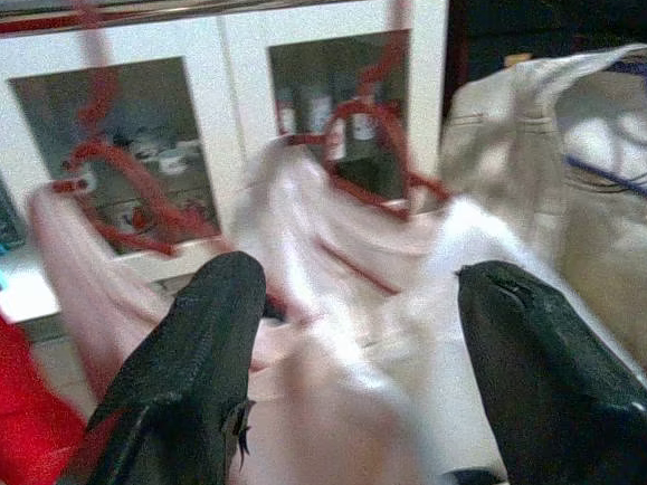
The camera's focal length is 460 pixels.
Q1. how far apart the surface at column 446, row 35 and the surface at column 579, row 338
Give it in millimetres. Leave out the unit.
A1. 857

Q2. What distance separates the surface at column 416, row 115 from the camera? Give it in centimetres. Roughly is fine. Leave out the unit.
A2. 86

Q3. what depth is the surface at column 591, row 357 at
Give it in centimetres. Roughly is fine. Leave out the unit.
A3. 7

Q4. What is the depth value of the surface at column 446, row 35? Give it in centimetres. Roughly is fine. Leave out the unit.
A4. 81

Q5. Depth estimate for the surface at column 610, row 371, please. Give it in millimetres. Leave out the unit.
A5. 63

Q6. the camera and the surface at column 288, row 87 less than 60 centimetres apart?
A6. No.

